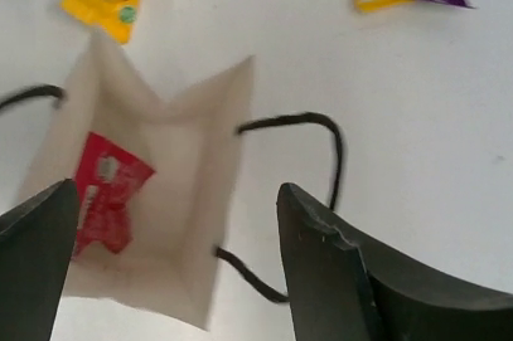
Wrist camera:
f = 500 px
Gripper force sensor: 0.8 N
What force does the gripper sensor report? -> 0.8 N
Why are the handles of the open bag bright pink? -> The handles aren't pink; they are black.
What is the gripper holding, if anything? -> Nothing that can be seen
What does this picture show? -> An open, pale bag with dark handles and a red packet inside sits on a white surface, with other colourful items at the top edge and dark gripper fingers in the foreground.
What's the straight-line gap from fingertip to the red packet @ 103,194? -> approximately 0.226 m
